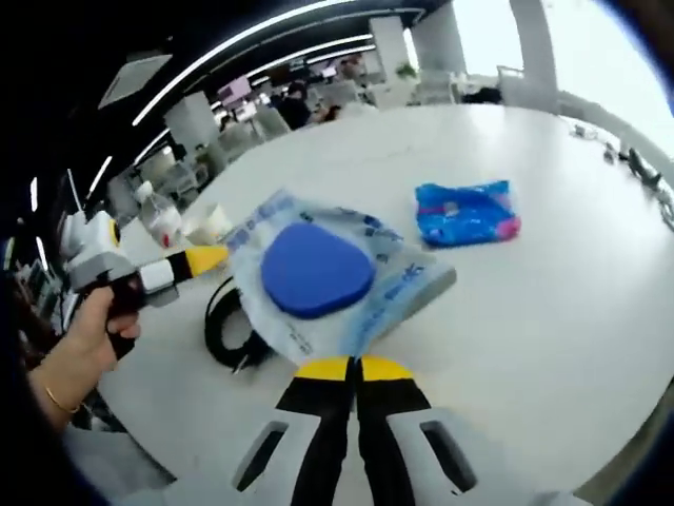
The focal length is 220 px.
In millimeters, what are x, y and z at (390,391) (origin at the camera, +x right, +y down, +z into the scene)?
(16, 53, 77)

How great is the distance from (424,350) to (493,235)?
0.485ft

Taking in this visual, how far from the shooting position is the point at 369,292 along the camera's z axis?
14.6 centimetres

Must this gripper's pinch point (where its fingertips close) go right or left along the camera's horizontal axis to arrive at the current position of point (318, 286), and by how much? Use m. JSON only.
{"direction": "left", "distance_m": 0.032}

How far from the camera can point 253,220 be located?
0.224m

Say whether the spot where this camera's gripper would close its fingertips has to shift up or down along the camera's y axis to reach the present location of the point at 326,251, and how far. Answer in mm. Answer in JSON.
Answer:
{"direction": "up", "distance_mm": 60}

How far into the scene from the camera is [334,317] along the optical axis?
14.1 centimetres

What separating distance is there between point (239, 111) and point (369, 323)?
3789mm

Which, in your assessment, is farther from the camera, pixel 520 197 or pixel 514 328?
pixel 520 197

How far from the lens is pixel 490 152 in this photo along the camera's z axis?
0.363m

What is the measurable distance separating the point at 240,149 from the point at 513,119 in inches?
110.60

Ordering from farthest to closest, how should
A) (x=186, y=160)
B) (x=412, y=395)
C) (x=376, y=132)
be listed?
(x=186, y=160), (x=376, y=132), (x=412, y=395)

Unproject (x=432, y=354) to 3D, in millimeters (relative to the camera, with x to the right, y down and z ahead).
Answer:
(65, 76, 154)

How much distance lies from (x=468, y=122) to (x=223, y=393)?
32.38 inches

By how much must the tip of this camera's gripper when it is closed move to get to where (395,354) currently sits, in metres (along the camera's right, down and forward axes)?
(0.026, 0.021, 0.035)

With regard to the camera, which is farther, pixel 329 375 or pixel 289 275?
pixel 289 275

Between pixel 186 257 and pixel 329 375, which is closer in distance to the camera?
pixel 329 375

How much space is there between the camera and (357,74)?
403.4cm

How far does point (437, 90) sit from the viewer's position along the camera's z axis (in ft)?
7.257

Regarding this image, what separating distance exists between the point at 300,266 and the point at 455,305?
136mm

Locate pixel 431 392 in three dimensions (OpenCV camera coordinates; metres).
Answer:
(0.060, 0.099, 0.134)

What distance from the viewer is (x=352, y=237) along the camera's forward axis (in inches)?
6.91

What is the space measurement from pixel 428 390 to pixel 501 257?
0.503 ft

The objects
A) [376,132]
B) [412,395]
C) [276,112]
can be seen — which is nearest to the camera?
[412,395]

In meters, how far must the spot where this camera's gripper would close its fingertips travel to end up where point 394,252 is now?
0.067

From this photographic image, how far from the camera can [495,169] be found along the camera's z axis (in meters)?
0.314

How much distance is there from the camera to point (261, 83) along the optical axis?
12.268 ft
